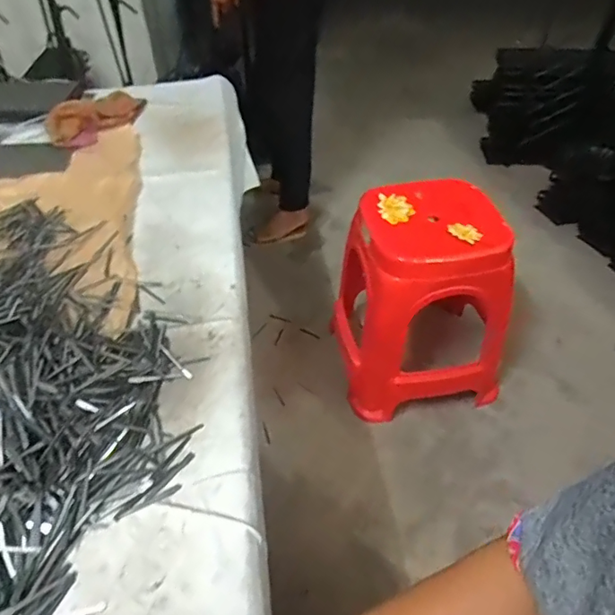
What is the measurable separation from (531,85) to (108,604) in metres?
2.32

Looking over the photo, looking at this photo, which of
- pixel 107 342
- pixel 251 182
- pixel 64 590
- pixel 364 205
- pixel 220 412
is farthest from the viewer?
pixel 251 182

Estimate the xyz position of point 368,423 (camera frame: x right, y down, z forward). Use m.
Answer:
(0.153, 0.293, 1.299)

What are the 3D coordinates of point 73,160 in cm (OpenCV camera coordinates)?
(-47.2, -29.8, 104.0)

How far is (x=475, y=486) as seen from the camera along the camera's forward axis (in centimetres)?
120.9

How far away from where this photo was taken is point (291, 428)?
48.78 inches

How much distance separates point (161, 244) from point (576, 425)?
1137 millimetres

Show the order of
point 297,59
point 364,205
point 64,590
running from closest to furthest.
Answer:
point 64,590, point 364,205, point 297,59

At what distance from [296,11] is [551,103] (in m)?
1.07

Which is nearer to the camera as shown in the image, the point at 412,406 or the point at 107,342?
the point at 107,342

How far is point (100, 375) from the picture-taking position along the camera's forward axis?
63.2 cm

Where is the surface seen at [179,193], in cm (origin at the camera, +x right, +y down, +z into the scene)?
(-24.5, -21.9, 98.9)

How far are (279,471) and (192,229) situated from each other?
60.7 centimetres

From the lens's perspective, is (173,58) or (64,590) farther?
(173,58)

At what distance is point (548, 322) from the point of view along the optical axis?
1.52 metres

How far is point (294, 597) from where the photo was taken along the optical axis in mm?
1073

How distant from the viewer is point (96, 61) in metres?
1.66

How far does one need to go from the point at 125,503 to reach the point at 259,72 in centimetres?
193.1

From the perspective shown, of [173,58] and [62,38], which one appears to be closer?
[62,38]

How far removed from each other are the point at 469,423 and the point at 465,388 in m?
0.10

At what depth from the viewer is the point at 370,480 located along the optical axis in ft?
3.90

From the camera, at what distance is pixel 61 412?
0.58m

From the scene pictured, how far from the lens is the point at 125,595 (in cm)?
46.9
